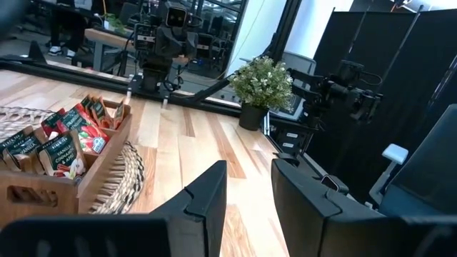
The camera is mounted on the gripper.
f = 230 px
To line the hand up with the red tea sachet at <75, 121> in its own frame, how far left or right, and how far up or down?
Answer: left: 0.218 metres, down: 0.037 metres
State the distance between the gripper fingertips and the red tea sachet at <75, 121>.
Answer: 0.295 metres
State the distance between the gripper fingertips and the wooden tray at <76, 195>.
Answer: 0.212 metres
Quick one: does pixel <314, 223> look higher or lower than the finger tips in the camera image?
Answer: lower
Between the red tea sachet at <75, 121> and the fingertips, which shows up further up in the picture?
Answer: the red tea sachet at <75, 121>
